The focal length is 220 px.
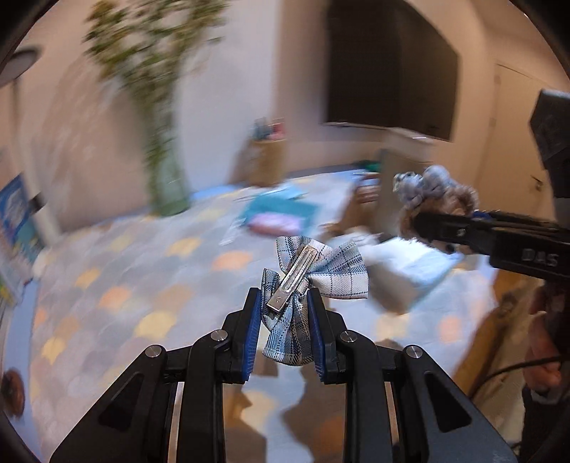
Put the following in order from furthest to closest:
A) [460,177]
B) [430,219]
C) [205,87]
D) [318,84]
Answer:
[460,177]
[318,84]
[205,87]
[430,219]

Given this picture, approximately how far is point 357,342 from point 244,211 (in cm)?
34.7

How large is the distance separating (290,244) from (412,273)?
175 millimetres

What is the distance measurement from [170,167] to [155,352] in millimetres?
417

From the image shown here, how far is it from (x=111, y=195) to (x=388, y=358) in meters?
0.56

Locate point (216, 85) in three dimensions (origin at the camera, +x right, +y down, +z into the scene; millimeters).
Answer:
(-146, -336, 383)

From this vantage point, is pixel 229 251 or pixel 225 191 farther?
pixel 225 191

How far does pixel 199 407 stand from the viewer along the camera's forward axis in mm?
43

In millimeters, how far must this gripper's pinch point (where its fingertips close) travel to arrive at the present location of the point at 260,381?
122

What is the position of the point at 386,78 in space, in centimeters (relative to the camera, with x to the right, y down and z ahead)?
(30.3, -46.2, 45.9)

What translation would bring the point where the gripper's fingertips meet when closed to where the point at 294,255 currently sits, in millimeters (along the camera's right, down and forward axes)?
(7, -24, 4)

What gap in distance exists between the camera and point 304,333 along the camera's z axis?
0.11 metres

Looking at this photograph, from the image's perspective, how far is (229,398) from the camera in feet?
0.54

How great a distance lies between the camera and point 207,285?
0.909ft

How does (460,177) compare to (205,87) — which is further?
(460,177)

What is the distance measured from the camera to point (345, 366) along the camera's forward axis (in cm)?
6.5

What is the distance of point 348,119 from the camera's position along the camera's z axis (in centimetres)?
48.8

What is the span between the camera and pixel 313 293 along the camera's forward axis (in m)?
0.11

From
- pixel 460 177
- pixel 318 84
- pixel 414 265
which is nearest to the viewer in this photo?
pixel 414 265

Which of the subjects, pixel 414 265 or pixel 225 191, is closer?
pixel 414 265

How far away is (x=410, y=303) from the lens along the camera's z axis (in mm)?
230

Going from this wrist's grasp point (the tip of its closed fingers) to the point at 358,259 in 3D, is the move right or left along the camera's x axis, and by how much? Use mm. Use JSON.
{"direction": "right", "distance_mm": 48}

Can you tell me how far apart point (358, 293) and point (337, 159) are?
643 millimetres

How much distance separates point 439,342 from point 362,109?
21.91 inches

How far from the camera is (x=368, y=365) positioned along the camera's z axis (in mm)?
59

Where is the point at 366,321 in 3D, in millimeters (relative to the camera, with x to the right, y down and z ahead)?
(103, 102, 240)

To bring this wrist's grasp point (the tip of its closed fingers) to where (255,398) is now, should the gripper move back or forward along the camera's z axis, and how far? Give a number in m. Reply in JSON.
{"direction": "forward", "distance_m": 0.037}
